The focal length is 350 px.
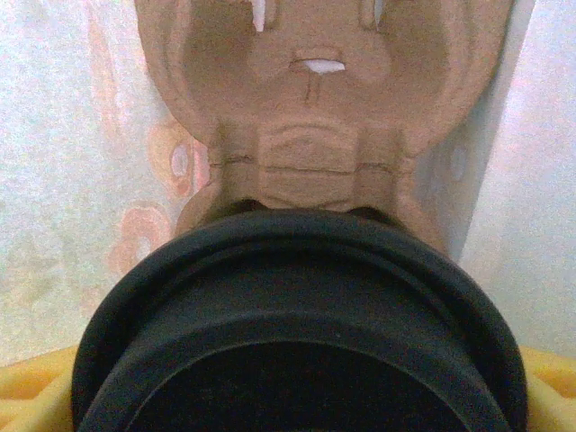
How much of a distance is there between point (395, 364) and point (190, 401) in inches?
1.37

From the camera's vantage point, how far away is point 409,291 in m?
0.069

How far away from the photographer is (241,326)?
5.6 centimetres

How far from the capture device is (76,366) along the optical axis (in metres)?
0.072

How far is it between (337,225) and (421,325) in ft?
0.075

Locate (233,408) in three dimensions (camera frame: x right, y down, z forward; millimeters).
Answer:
(-10, 33, 61)

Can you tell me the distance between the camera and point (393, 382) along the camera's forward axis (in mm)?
58

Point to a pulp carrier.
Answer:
(306, 135)

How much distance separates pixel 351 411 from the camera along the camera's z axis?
60mm

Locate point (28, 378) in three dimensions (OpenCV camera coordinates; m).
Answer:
(-0.053, 0.033, 0.071)

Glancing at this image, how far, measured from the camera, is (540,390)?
0.062 metres

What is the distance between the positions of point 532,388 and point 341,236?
44 mm

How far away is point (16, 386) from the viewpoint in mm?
71

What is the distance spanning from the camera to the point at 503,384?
0.072m

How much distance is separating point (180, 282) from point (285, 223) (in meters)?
0.024
